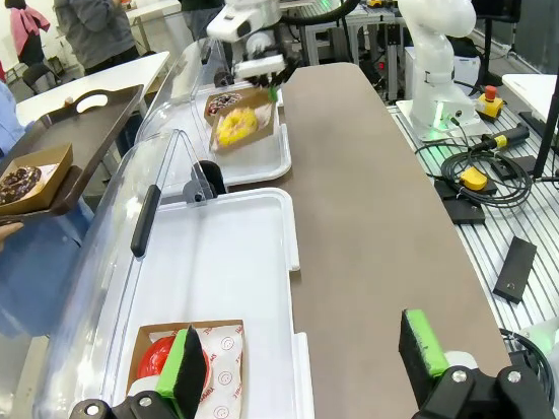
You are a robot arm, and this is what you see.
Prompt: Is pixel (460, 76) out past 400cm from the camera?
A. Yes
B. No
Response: B. No

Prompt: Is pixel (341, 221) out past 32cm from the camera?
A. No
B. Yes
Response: B. Yes

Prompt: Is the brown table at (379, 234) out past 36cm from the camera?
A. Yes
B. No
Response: A. Yes

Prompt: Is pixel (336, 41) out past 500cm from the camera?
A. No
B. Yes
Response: A. No

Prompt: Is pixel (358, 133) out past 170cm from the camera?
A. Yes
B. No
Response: B. No

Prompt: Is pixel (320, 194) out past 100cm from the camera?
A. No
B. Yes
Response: A. No

